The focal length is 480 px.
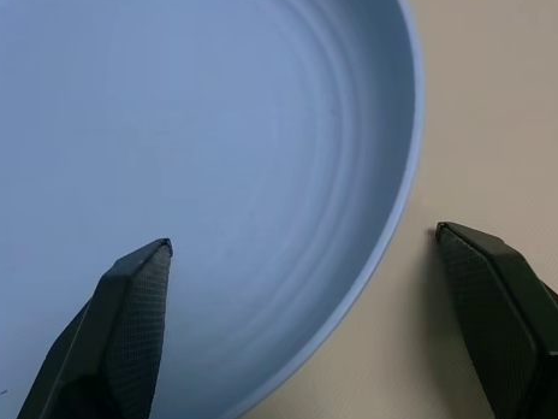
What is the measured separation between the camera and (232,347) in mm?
127

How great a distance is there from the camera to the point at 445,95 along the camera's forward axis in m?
0.160

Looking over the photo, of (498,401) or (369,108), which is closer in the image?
(498,401)

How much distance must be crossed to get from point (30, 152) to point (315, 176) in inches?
3.91

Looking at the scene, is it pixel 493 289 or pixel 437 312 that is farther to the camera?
pixel 437 312

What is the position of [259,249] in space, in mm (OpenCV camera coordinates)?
(-6, 12, 138)

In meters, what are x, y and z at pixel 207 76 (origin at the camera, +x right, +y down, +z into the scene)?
(-0.024, -0.045, 0.162)

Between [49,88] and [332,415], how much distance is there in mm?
146

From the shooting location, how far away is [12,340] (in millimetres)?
136

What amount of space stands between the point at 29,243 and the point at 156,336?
0.214 ft

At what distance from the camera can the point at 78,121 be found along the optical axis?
0.535ft

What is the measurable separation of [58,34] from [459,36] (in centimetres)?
14.8

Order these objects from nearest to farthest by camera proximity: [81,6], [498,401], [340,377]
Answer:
[498,401] < [340,377] < [81,6]

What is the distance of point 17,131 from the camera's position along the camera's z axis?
16.5 centimetres

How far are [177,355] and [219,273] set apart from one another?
0.026 meters

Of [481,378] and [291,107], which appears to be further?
[291,107]

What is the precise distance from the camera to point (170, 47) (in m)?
0.167

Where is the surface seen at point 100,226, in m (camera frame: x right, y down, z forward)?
(-0.057, 0.006, 0.148)

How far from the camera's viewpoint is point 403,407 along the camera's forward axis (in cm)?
12.3

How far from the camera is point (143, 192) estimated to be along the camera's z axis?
15.1 centimetres

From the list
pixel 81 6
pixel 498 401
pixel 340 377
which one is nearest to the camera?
pixel 498 401

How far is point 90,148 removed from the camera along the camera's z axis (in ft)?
0.521
